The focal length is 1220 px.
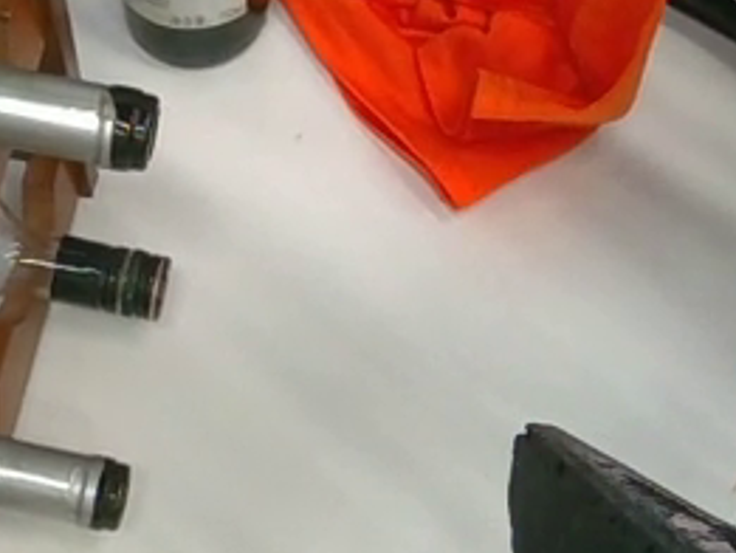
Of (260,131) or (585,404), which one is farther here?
(260,131)

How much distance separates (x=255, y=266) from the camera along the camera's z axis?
0.556 m

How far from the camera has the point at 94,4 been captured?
2.042 feet

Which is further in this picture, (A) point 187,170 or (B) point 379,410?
(A) point 187,170

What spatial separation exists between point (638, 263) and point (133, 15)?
26.2 centimetres

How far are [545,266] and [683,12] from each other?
0.166m

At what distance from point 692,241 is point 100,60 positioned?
0.970 ft

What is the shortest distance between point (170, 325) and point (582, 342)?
0.590 feet

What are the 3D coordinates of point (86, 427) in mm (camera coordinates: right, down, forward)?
(-121, 65, 510)

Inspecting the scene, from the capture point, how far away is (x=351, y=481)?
1.675 feet

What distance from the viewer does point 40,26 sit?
1.506ft

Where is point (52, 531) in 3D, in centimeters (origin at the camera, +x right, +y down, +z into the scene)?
(-13.1, 10.5, 48.7)

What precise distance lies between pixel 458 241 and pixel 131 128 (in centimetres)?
20.7

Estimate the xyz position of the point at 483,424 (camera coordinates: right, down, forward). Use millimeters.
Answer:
(46, 63, 529)

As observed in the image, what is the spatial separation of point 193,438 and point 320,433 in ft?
0.177

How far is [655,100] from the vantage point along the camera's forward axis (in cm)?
61.8

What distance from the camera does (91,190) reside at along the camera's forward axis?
0.564m

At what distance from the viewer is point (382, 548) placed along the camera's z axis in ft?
1.635

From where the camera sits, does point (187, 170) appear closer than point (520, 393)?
No

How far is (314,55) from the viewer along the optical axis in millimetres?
617

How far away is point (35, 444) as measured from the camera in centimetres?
50.5
